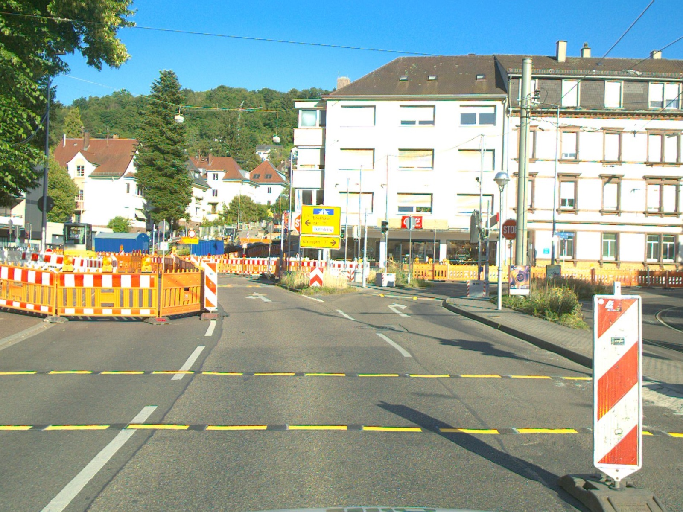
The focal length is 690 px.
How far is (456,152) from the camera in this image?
4828 cm

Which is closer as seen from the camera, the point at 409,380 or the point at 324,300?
the point at 409,380

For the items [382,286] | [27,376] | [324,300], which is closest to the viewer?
[27,376]

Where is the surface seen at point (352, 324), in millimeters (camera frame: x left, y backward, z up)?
(-250, -15343, -1462)

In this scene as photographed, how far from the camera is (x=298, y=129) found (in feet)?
167

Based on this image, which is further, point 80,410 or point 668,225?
point 668,225

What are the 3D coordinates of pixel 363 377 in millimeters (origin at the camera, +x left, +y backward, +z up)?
(-278, -8739, -1465)

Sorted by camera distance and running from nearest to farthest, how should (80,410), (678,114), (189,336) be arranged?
1. (80,410)
2. (189,336)
3. (678,114)

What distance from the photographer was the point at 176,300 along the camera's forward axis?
51.1ft

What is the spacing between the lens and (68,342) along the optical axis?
1174cm

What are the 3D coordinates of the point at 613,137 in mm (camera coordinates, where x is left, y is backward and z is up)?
(-18894, -47833, 7852)

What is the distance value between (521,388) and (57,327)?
998 cm

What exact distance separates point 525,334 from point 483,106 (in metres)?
37.0

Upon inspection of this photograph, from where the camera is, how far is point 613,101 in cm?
4781

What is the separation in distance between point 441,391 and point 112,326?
875cm

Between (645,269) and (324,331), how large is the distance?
33.4 metres

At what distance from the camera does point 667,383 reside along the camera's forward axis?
8191 millimetres

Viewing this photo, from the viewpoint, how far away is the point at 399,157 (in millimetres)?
49182

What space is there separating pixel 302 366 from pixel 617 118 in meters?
44.2

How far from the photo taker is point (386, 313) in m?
18.5

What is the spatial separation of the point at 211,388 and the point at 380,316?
1022cm

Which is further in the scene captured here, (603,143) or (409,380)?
(603,143)

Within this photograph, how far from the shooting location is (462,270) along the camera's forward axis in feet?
138
